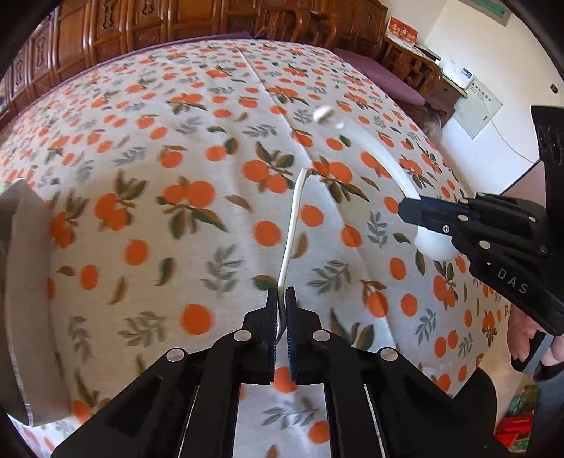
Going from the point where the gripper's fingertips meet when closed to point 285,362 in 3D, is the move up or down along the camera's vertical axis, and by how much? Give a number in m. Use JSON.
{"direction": "down", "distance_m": 0.045}

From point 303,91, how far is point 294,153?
157 mm

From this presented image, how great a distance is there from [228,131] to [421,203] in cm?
19.1

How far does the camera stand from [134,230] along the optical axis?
0.140 metres

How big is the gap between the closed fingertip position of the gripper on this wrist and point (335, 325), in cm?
4.8

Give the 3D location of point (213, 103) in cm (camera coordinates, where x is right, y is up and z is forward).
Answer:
(-8.5, 17.0, 22.2)

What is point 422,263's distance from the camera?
18.3 centimetres

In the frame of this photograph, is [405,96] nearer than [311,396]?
No

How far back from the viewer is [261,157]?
0.194 m

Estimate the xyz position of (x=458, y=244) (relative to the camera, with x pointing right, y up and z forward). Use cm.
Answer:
(10.3, -0.3, 9.5)

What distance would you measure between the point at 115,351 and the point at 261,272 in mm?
124

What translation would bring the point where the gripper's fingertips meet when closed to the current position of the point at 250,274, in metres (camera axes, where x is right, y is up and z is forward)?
(-0.021, 0.011, 0.016)

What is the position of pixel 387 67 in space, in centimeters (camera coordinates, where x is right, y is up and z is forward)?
(66.3, 107.7, 90.5)

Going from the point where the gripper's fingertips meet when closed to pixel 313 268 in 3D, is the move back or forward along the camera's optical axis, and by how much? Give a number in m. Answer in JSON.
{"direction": "forward", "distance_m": 0.027}

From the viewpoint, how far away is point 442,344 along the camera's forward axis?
0.151 m

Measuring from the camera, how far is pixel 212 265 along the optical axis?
0.470 ft

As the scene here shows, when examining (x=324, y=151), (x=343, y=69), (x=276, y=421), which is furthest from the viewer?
(x=343, y=69)

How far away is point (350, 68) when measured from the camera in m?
0.400

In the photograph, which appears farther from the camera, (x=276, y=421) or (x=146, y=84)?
(x=146, y=84)

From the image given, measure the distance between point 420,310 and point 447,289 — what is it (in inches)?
2.16

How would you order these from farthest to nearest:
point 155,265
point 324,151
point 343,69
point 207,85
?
1. point 343,69
2. point 207,85
3. point 324,151
4. point 155,265

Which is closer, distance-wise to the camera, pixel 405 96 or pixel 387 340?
pixel 387 340

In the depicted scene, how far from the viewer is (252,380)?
0.213 ft

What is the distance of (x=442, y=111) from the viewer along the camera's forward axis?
3.348 ft

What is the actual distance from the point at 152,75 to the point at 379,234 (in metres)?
0.426

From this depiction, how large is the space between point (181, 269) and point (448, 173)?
16.09 inches

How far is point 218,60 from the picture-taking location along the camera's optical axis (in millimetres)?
292
